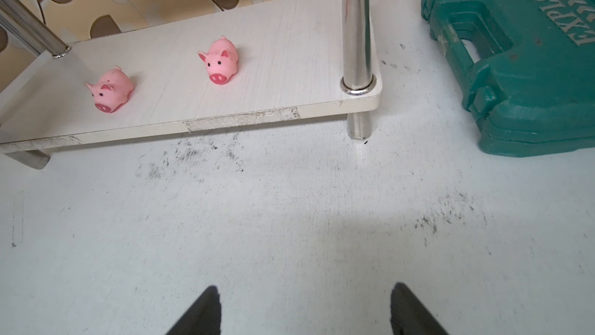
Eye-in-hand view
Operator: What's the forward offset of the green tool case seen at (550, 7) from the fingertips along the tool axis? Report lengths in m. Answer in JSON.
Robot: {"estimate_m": 0.203}
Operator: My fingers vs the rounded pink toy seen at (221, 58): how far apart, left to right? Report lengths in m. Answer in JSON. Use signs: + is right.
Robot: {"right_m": -0.085}
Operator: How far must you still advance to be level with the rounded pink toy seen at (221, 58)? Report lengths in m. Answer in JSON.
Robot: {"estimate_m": 0.216}
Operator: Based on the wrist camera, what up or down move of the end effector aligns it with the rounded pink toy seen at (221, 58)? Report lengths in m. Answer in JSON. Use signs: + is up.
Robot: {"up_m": 0.059}
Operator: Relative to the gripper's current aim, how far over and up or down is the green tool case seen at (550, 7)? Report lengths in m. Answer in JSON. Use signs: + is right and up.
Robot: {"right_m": 0.229, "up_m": 0.102}
